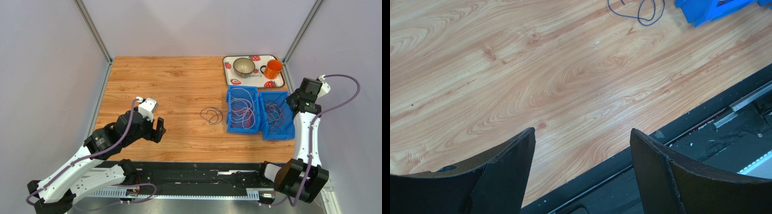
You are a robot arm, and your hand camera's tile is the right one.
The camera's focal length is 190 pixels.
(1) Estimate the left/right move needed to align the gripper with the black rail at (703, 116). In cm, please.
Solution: right 25.3 cm
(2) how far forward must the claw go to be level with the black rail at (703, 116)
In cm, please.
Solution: about 16.8 cm
